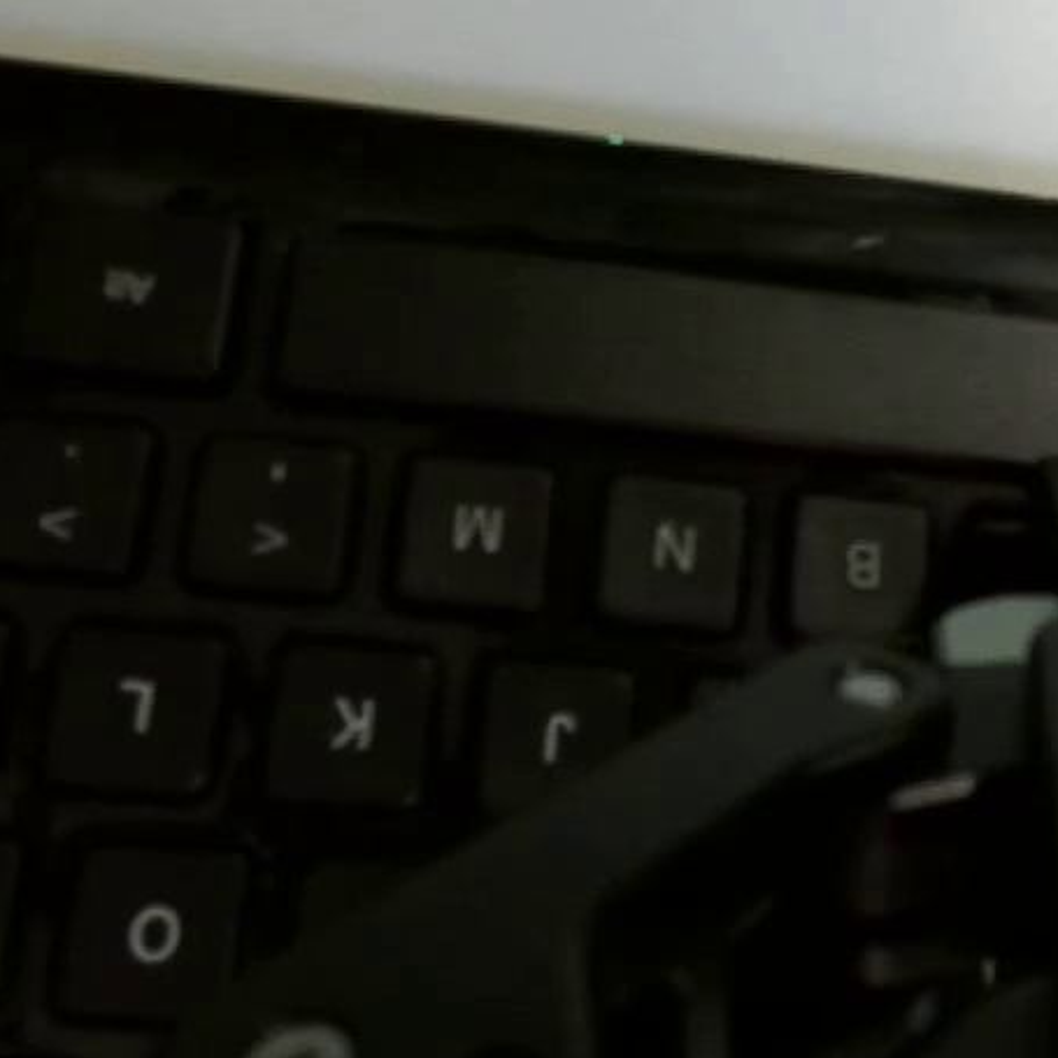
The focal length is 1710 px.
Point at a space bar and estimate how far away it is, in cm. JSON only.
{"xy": [426, 322], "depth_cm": 16.7}
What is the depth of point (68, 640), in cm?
15.4
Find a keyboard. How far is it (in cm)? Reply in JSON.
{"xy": [43, 489], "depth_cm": 15.7}
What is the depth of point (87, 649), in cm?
15.4
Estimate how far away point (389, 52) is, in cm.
18.9
